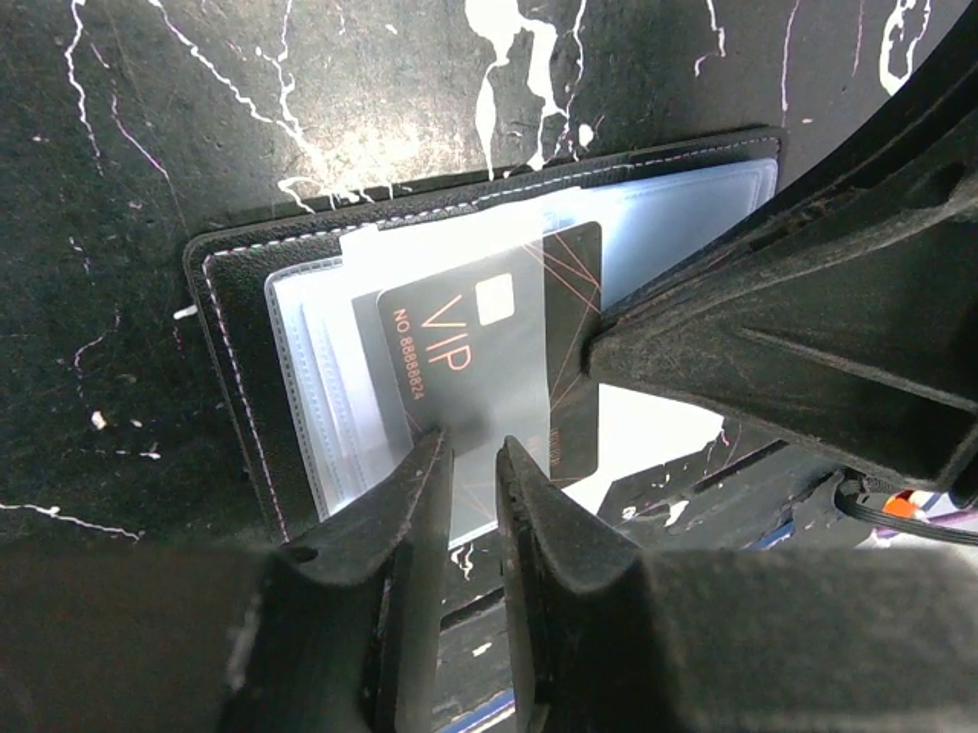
the bifold card holder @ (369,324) left-right relation to gripper: left
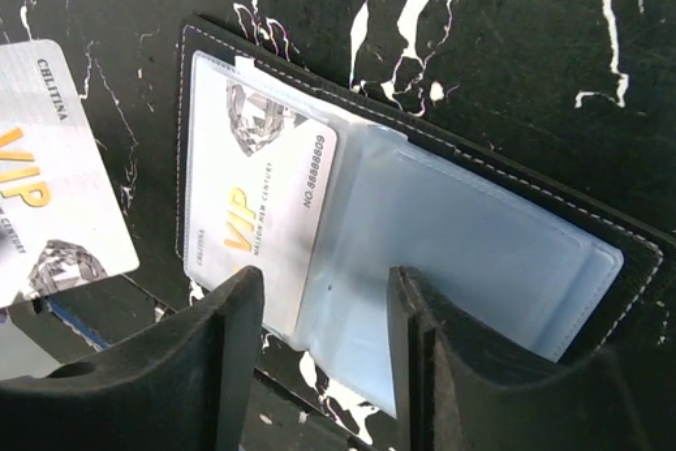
the white credit card @ (20,170) left-right relation to gripper: left
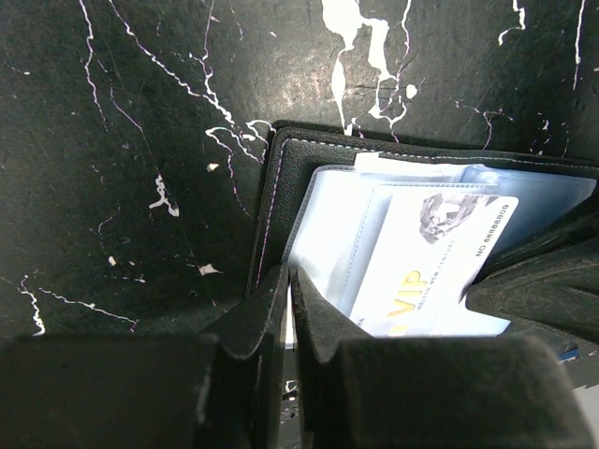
the white credit card left-right relation to gripper: right
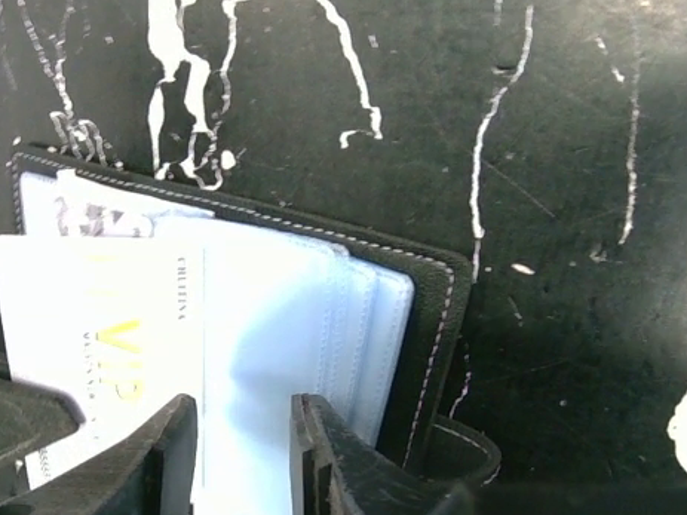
the white credit card @ (103,313) left-right relation to gripper: left
